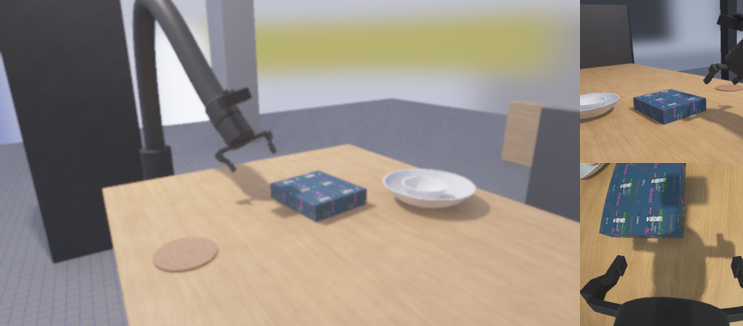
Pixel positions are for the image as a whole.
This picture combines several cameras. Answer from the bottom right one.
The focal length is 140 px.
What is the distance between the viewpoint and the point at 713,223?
18.8cm

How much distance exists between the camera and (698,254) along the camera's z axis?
0.628ft

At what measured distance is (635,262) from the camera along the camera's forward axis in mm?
225

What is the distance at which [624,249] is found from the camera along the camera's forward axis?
0.236 m

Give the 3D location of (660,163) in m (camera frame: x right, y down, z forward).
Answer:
(-0.005, -0.123, 0.196)

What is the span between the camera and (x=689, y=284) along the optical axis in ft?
0.624

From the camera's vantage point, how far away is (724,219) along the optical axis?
0.183 metres

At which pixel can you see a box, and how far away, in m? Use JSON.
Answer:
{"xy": [646, 195], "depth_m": 0.195}

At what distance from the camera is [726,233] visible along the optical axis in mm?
180

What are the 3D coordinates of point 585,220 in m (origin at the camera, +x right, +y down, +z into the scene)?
(-0.168, -0.043, 0.287)

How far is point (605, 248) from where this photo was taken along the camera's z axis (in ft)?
0.829
